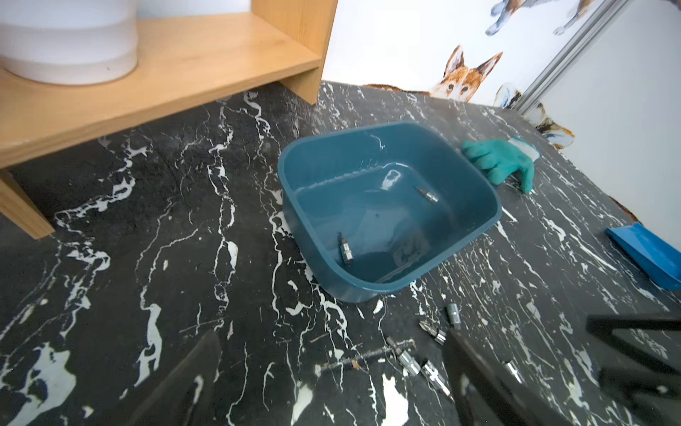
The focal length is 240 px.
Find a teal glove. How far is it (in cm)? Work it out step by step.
Position in the image: (495, 156)
Edges: (463, 150), (534, 170)
Apparent size = √((534 - 463)² + (170 - 150)²) = 74 px
Actual size ≈ 13.5 cm
Depth = focal length × actual size / apparent size = 240 × 13.5 / 74 = 43.8 cm
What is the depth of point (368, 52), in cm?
48.1
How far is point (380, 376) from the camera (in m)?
0.199
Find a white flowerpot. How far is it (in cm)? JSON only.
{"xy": [67, 42], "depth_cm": 16.6}
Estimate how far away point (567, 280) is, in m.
0.327
